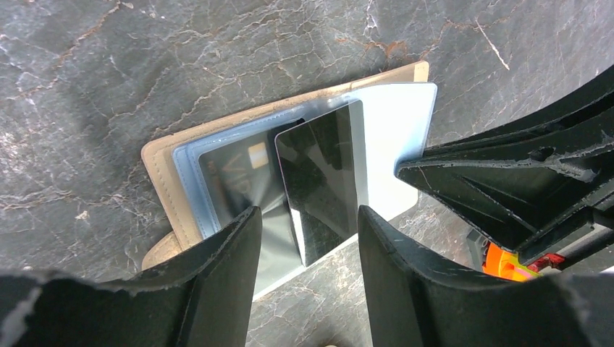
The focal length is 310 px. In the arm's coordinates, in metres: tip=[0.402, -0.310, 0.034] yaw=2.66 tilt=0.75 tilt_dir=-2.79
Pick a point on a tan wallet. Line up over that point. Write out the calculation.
Tan wallet: pixel (184, 236)
Going straight down, the gripper lands at: (292, 202)
Offset right in the picture ~ -0.053 m
Offset up in the picture ~ -0.006 m
Picture right, in the arm's axes = (cos(yaw), sin(yaw)) = (cos(2.66), sin(2.66)) = (-0.886, 0.463)
Picture up, in the arm's axes = (-sin(yaw), cos(yaw)) = (-0.463, -0.886)
Move = offset right * picture right + offset up * picture up = -0.053 * (-0.886, 0.463) + (-0.006) * (-0.463, -0.886) = (0.050, -0.019) m
Target = tip + move = (0.402, -0.310) + (0.050, -0.019) = (0.452, -0.329) m
Length of the move = sqrt(0.050**2 + (-0.019)**2) = 0.053 m
Lined up before the move (within 0.02 m)? 0.053 >= 0.02, so no
